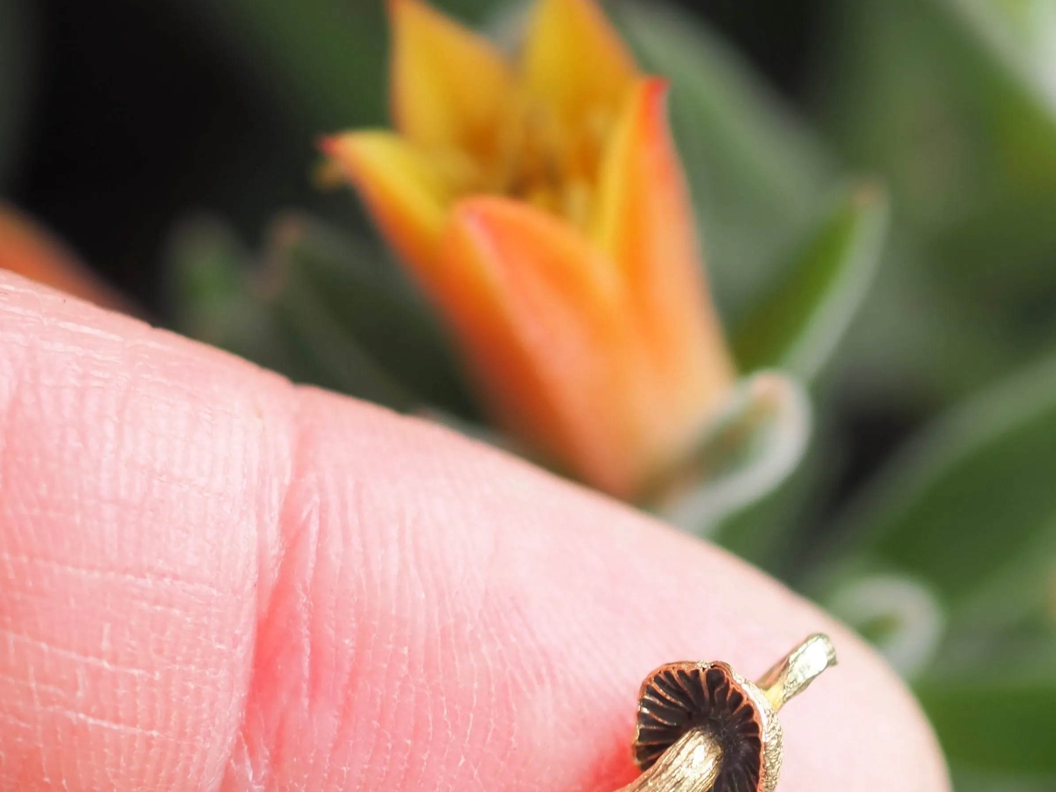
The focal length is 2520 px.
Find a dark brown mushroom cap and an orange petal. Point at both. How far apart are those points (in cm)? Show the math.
Dark brown mushroom cap: at (719, 717), depth ≈ 8.3 cm
Orange petal: at (660, 256), depth ≈ 8.7 cm
Offset across the image ≈ 1.6 cm
Depth offset = 8.7 - 8.3 = 0.4 cm
Total distance = sqrt(offset across the image^2 + depth offset^2) = sqrt(1.6^2 + 0.4^2) = 1.6 cm
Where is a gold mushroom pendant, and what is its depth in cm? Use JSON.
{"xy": [679, 774], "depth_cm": 8.2}
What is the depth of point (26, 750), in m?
0.084
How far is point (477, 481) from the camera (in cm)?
8.7
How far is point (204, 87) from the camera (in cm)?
13.7
